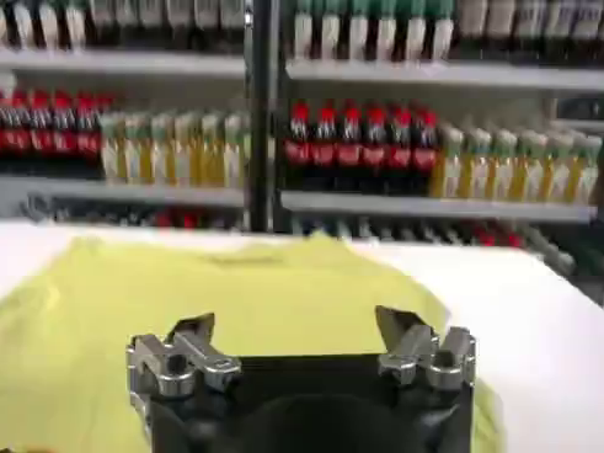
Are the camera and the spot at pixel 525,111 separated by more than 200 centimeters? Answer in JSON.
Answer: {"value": false}
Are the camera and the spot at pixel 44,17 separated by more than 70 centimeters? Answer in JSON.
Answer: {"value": true}
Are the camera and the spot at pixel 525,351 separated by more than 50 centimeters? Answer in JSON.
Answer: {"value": false}
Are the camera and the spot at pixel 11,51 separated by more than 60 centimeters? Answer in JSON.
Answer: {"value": true}
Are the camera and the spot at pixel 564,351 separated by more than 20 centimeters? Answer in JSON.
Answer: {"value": true}
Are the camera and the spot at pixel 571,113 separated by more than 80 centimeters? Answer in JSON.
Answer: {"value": true}
